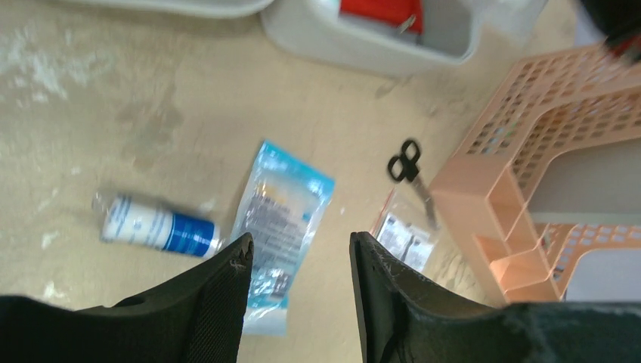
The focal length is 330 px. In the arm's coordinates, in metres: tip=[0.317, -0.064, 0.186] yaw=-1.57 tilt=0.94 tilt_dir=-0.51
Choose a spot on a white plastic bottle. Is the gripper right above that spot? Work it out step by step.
White plastic bottle: at (140, 223)
Spot straight below the gripper: (208, 204)
Error right in the image ≈ -0.057 m
Error up in the image ≈ -0.008 m
Image right, in the arm's axes = (cos(yaw), sin(yaw)) = (cos(-1.57), sin(-1.57)) = (0.001, -1.000)
Image up, in the arm's axes = (-sin(yaw), cos(yaw)) = (1.000, 0.001)
Move = error right × image right + error up × image up = -0.057 × (0.001, -1.000) + (-0.008) × (1.000, 0.001) = (-0.008, 0.057) m
Target = tip + move = (0.317, -0.064) + (-0.008, 0.057) = (0.309, -0.007) m
Distance to move = √((-0.008)² + 0.057²) = 0.058 m
Lined up (within 0.02 m)? 0.058 ≥ 0.02, so no
